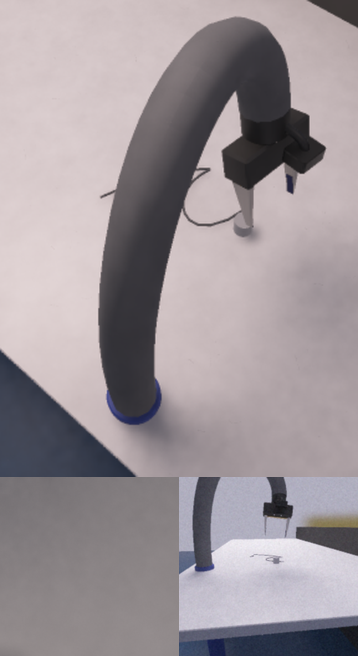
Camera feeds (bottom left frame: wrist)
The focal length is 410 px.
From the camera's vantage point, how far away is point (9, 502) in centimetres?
28.4

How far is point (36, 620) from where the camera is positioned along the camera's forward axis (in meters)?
0.281

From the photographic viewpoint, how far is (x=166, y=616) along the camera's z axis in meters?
0.305

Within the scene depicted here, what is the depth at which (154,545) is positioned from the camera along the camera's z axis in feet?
1.009

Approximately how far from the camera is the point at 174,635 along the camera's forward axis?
30.5cm
